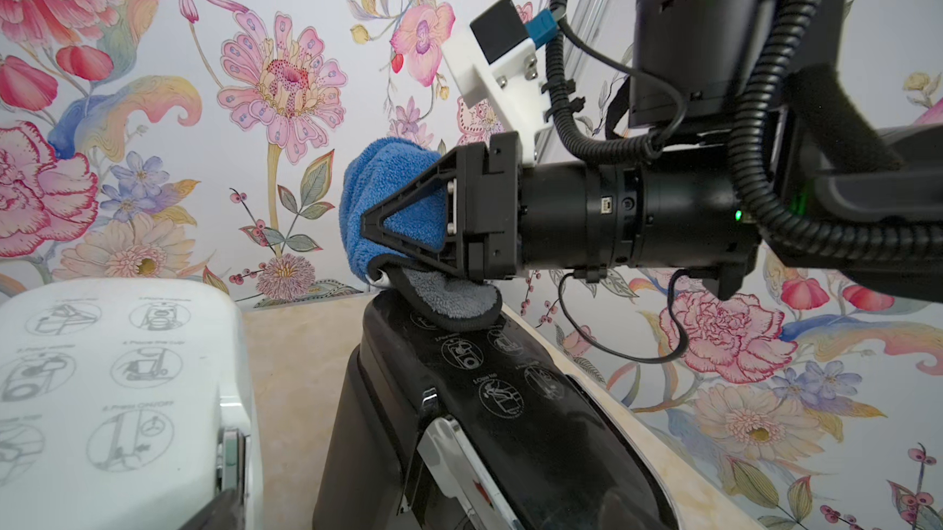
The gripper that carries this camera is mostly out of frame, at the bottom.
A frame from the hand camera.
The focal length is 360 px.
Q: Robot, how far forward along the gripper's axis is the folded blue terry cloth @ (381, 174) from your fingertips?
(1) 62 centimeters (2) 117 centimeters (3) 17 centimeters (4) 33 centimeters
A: (3) 17 centimeters
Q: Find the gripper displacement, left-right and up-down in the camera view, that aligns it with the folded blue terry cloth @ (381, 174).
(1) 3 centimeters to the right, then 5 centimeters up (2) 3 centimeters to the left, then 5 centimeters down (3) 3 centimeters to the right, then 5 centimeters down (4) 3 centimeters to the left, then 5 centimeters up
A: (4) 3 centimeters to the left, then 5 centimeters up
